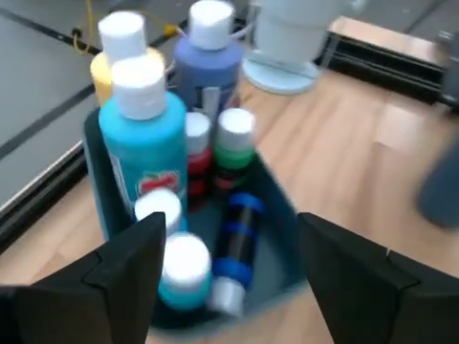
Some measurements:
> If columns are counted from the image's left edge, is the teal white-capped bottle at 142,115's column number minus the white cap at 216,25's negative or positive?
negative
> Suppose the teal white-capped bottle at 142,115 is pushed on its right side, camera view. Does it slide toward the white cap at 216,25?
no
